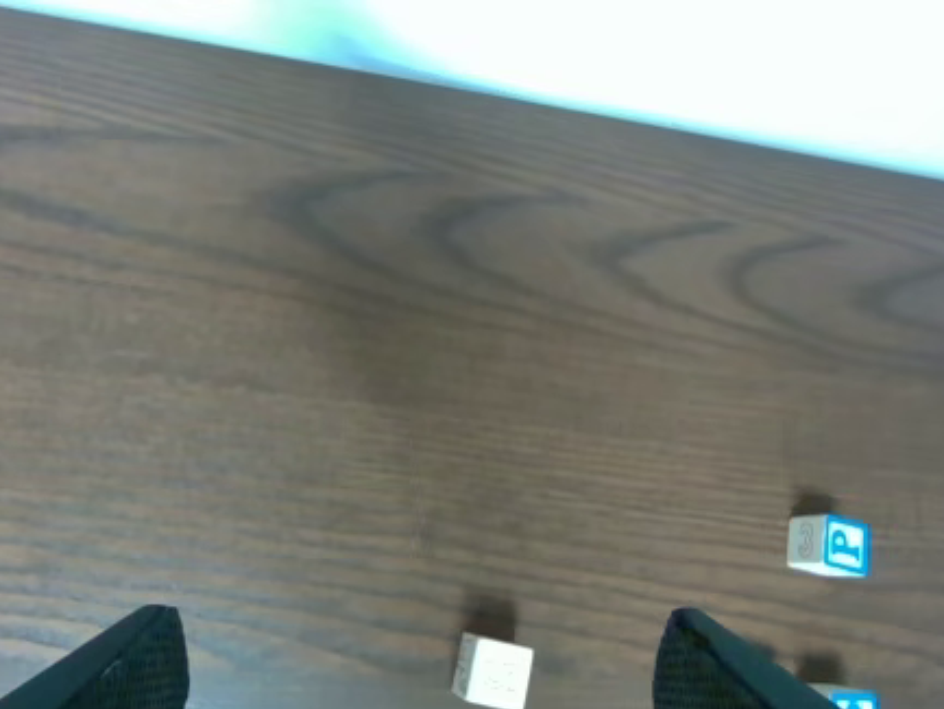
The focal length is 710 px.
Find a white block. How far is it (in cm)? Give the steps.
Location: (493, 662)
Edge pixels: (457, 665), (527, 682)
Span in pixels = √((527 - 457)² + (682 - 665)²) = 72 px
Physical span ≈ 3.5 cm
Distance = focal length × physical span / span in pixels = 710 × 3.5 / 72 = 34.5 cm
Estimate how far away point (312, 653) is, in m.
0.359
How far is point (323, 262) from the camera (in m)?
0.409
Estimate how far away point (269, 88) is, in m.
0.428
